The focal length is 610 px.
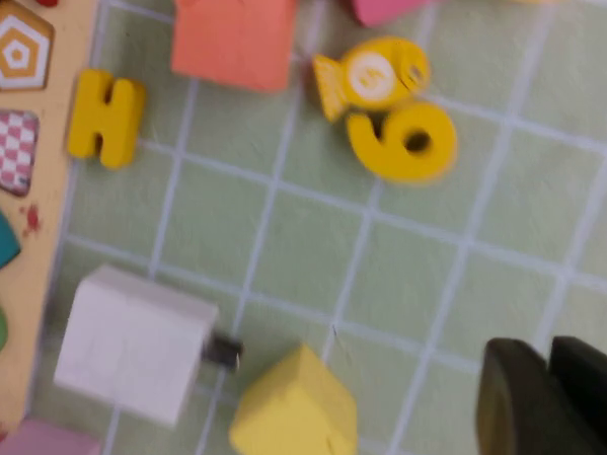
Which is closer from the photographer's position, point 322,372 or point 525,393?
point 525,393

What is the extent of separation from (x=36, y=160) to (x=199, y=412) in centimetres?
13.0

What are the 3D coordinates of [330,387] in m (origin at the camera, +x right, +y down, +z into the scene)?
(0.011, 0.063, 0.244)

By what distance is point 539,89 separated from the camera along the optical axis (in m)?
0.225

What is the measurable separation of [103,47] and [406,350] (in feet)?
0.549

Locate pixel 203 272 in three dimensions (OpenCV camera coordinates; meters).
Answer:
(-0.041, 0.018, 0.252)

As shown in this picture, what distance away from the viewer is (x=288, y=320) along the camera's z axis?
253 millimetres

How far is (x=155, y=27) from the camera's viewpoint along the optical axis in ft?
0.759

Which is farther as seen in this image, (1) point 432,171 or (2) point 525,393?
(1) point 432,171

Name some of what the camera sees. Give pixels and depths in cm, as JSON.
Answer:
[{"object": "yellow fish", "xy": [371, 75], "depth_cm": 21.8}, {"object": "white charger", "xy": [134, 355], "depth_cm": 24.7}]

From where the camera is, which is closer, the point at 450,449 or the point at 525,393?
the point at 525,393

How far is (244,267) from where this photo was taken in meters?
0.250

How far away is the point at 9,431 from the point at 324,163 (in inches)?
7.28

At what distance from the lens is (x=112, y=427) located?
28.6 centimetres

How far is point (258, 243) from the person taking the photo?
0.247 meters

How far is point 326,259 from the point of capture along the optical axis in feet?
0.808

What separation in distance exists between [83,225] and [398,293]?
13.1cm

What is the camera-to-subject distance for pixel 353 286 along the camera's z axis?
0.247m
